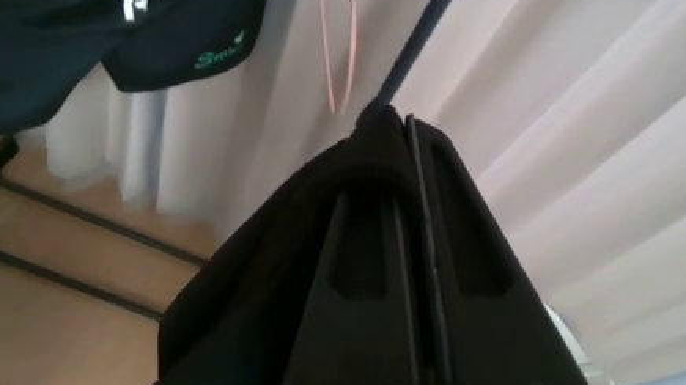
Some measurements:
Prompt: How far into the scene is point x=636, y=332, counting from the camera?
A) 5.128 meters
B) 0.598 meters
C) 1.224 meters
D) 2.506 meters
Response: C

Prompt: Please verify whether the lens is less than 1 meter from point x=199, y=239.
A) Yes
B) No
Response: B

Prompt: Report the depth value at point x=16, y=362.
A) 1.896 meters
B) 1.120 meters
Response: B

